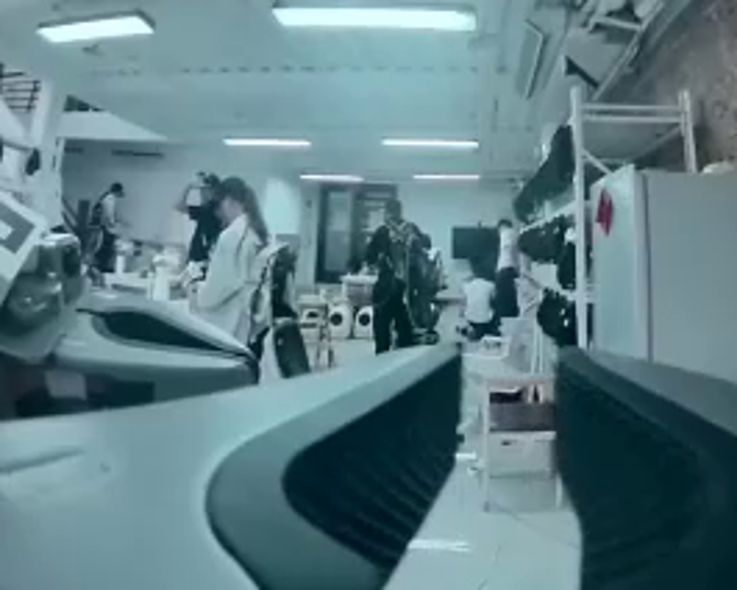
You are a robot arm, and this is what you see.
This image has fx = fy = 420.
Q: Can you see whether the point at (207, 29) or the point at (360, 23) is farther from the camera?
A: point at (207, 29)
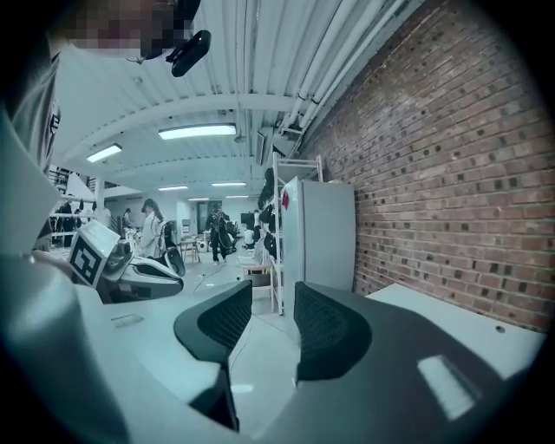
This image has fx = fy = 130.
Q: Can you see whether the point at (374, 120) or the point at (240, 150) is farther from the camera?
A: point at (240, 150)
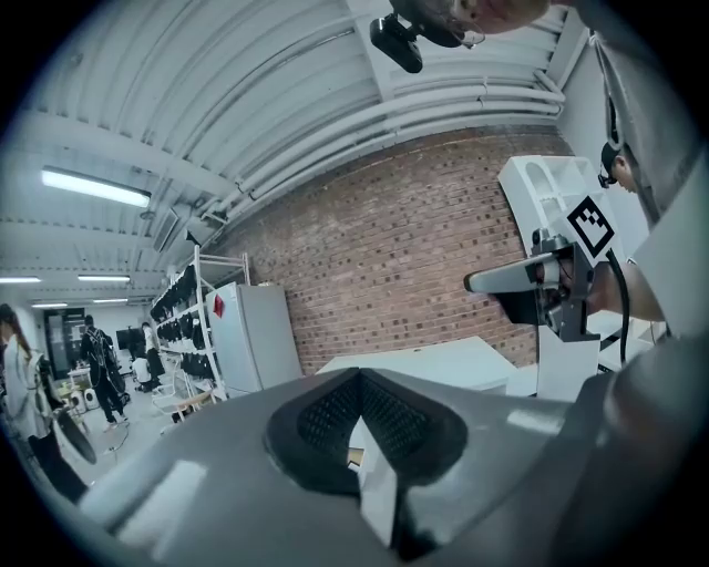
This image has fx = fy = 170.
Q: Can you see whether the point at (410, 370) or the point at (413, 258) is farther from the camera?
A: point at (413, 258)
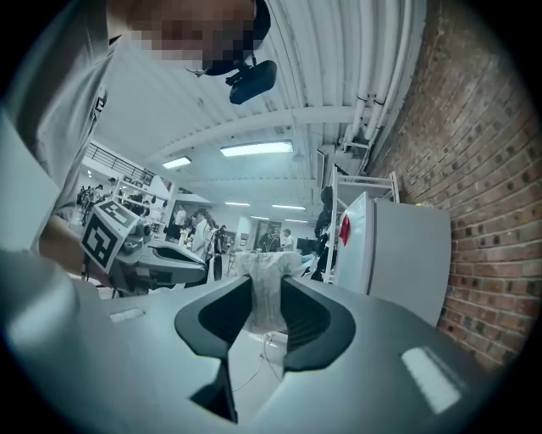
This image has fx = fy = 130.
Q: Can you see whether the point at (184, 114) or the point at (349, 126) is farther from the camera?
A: point at (184, 114)
